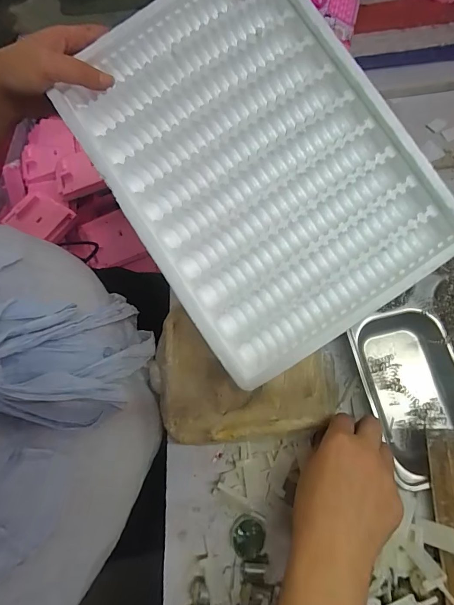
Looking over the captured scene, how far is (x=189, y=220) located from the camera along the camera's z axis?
1.125 feet

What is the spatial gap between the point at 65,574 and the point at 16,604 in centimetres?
3.1

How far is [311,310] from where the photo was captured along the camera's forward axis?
0.334 metres

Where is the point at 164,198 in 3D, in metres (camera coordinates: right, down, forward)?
(-0.060, -0.107, 0.343)

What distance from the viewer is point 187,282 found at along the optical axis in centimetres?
32.7

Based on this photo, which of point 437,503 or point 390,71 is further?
point 390,71

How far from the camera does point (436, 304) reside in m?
0.376

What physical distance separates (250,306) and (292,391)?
11.6 cm

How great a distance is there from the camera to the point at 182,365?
41.2cm

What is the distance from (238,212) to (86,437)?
0.208 meters

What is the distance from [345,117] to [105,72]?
23.9 cm

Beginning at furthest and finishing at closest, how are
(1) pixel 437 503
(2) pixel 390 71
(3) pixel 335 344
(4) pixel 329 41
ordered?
(2) pixel 390 71 → (3) pixel 335 344 → (1) pixel 437 503 → (4) pixel 329 41

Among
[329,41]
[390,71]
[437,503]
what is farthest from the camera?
[390,71]

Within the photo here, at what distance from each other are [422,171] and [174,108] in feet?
0.812

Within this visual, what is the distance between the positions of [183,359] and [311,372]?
0.146 metres

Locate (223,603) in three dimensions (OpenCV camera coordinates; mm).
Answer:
(2, 276, 371)

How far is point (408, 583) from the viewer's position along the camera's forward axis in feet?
1.099

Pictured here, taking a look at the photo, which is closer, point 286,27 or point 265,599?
point 286,27

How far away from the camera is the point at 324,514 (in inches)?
10.97

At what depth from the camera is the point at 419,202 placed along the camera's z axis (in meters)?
0.293

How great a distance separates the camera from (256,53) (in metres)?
0.304

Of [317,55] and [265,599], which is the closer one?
[317,55]

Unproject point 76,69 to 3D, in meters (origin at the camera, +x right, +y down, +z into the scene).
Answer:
(-0.138, -0.218, 0.307)
